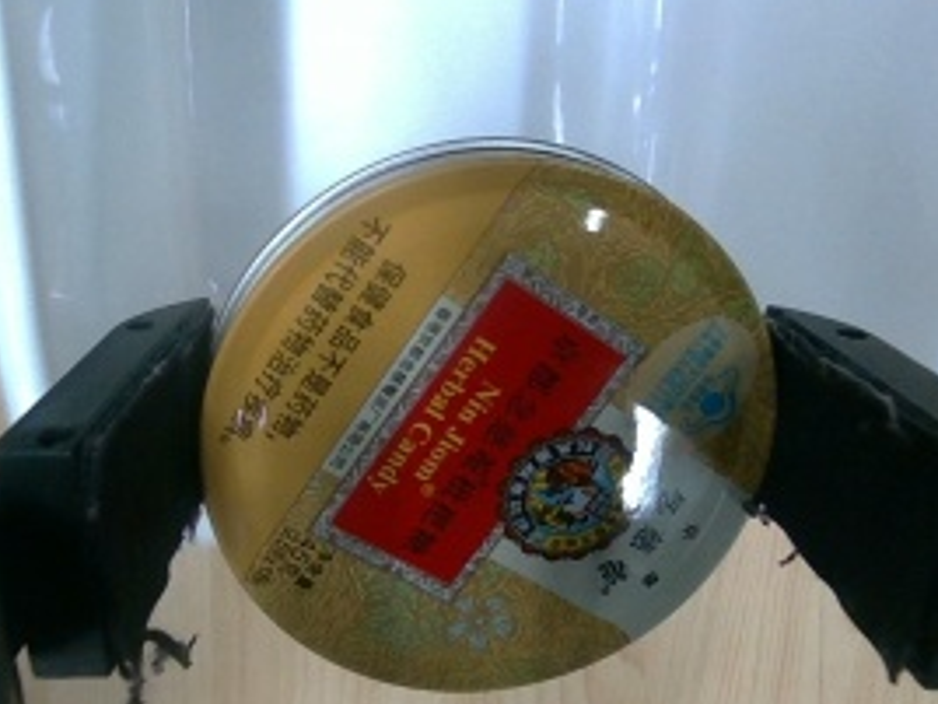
Input: What's the depth of the round yellow container in this frame?
Output: Approximately 3.3 inches.
Input: What gripper opening do I need for the round yellow container?
Output: Somewhere near 2.6 inches.
